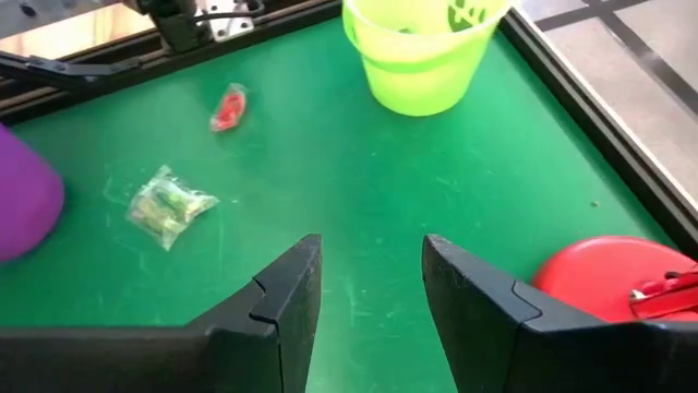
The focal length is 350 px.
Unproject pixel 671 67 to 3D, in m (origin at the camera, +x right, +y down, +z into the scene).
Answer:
(1.258, -0.499, 1.370)

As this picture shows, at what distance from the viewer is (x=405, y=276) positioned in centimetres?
30.7

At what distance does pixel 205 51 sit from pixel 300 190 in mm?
238

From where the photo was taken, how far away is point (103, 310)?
320mm

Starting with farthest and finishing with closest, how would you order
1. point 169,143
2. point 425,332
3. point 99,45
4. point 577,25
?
point 577,25, point 99,45, point 169,143, point 425,332

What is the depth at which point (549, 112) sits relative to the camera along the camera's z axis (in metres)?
0.364

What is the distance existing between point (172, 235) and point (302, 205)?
5.09 inches

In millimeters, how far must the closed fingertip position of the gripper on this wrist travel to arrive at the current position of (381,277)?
207

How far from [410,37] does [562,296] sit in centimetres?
22.7

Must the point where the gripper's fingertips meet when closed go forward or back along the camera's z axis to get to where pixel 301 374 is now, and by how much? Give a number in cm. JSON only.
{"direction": "back", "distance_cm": 3.0}

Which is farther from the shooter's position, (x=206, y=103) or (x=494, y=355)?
(x=206, y=103)

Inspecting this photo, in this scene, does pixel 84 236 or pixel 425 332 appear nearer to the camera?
pixel 425 332

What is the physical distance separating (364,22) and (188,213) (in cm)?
24.0

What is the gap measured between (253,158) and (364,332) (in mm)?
208

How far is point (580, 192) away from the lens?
323mm

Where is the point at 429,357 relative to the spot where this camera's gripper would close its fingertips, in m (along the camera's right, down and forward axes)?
(0.053, 0.109, 0.168)

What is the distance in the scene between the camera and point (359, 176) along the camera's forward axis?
355 mm

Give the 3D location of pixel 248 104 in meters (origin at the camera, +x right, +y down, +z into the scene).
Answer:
(-0.117, -0.106, 0.412)

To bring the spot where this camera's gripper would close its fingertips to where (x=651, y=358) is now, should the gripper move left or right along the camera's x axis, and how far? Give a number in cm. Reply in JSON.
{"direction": "right", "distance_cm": 2.1}

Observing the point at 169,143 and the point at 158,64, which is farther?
the point at 158,64

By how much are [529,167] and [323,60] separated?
0.861 ft

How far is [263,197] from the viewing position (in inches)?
13.99

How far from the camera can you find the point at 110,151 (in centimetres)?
40.3

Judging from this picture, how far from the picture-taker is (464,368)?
79 mm

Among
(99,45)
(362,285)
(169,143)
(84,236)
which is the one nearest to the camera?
(362,285)

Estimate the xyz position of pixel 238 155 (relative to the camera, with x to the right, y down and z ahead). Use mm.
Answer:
(-118, -43, 381)

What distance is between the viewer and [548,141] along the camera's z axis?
0.349 meters
